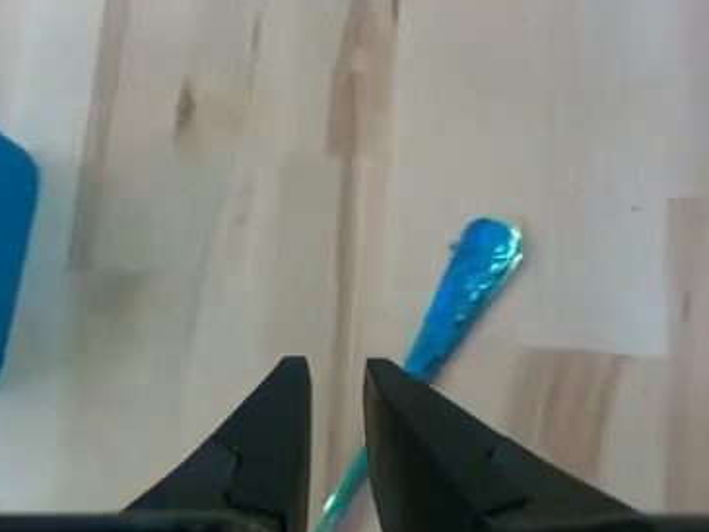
Give an estimate of the distance between the surface at (449, 181) and the teal-handled spoon at (447, 315). Report lengths in cm. Digits only.
4.6
camera to the surface at (325, 144) distance pls
Report lengths in cm. Digits only.
23.3
distance camera the teal-handled spoon at (447, 315)
Report lengths in cm. Digits only.
21.0
How much further away from here is the surface at (138, 70) than the surface at (438, 125)? Report lengths in cm. Digits only.
3.4
What is the depth value of the surface at (449, 181)? Report lengths in cm. Digits only.
22.0
Is the surface at (148, 43) at less than 50 centimeters from the camera? (Y/N)
Y
